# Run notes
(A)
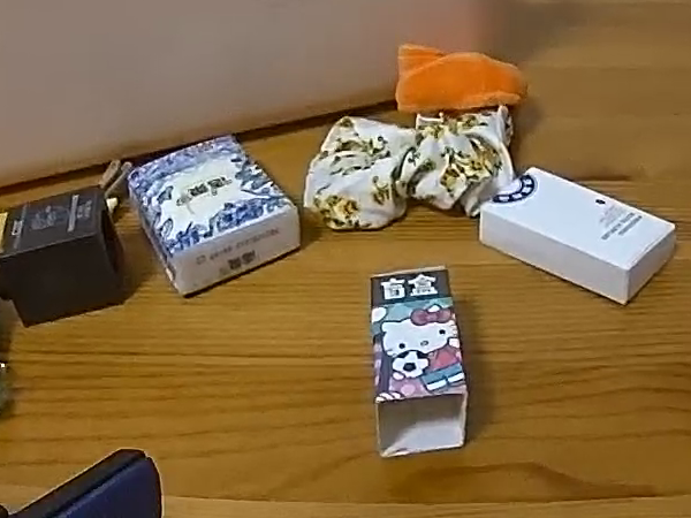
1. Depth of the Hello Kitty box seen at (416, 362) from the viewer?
221 mm.
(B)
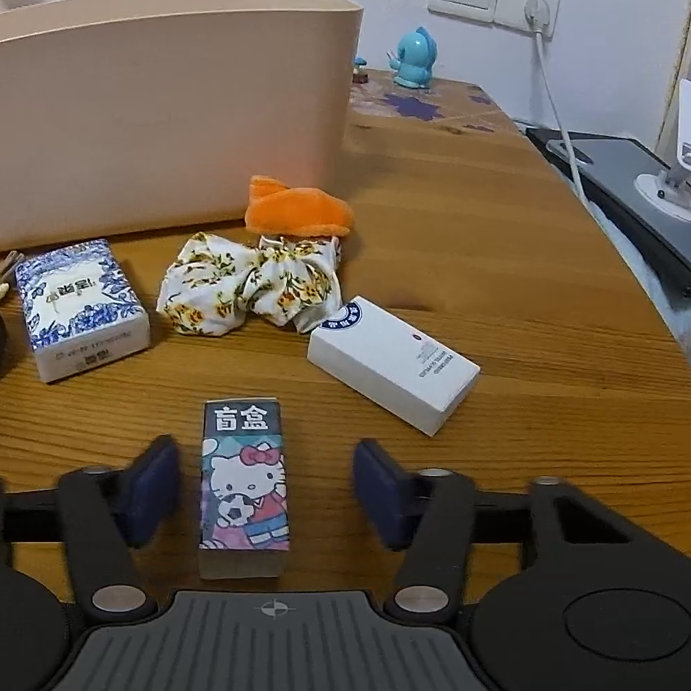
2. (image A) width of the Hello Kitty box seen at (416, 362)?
23 mm.
